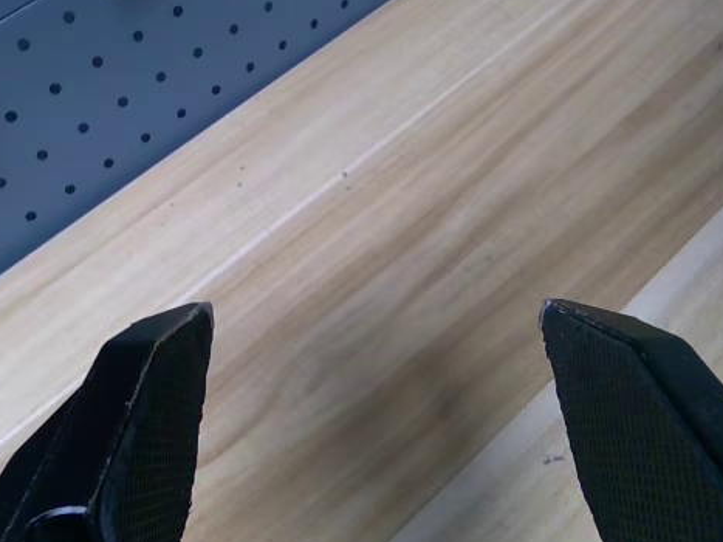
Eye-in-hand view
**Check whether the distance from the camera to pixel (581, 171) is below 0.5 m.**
yes

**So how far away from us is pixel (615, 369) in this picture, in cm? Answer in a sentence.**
Pixel (615, 369) appears at a camera distance of 8.3 cm.

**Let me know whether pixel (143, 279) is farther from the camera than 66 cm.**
no

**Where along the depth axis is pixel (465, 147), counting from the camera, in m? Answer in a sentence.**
Seen from the camera, pixel (465, 147) lies at a depth of 0.280 m.

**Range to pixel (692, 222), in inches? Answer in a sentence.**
Along the camera's viewing axis, pixel (692, 222) is 9.0 in out.

